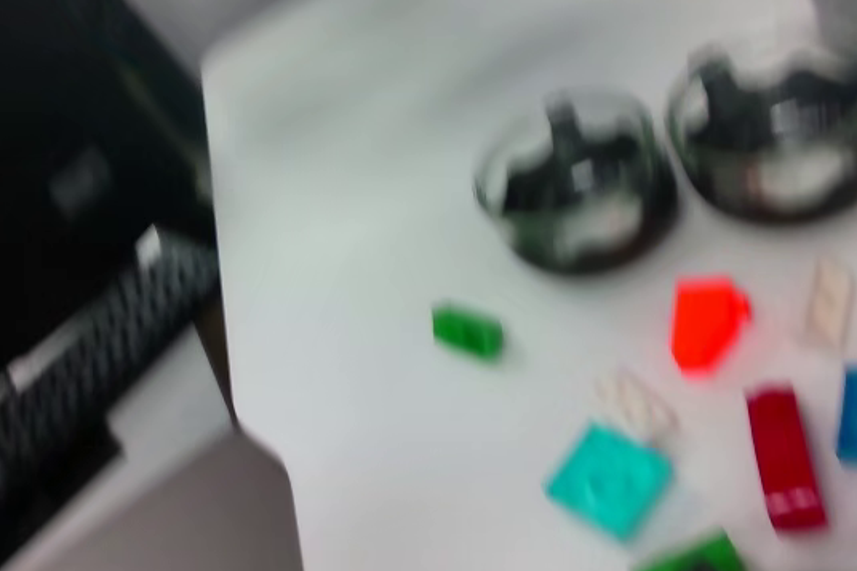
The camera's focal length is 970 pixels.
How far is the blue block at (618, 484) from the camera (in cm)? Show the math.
Physical size ≈ 3.2 cm
Edges: (571, 453), (651, 506)
Size in the image = √((651 − 571)² + (506 − 453)²) = 96 px
Depth = focal length × physical size / size in the image = 970 × 3.2 / 96 = 32.3 cm
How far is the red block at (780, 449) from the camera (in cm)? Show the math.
Physical size ≈ 4.7 cm
Edges: (765, 389), (801, 530)
Size in the image = √((801 − 765)² + (530 − 389)²) = 146 px
Depth = focal length × physical size / size in the image = 970 × 4.7 / 146 = 31.2 cm
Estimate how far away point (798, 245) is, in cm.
36.3
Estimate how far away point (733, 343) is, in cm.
34.6
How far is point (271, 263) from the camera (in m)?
0.529
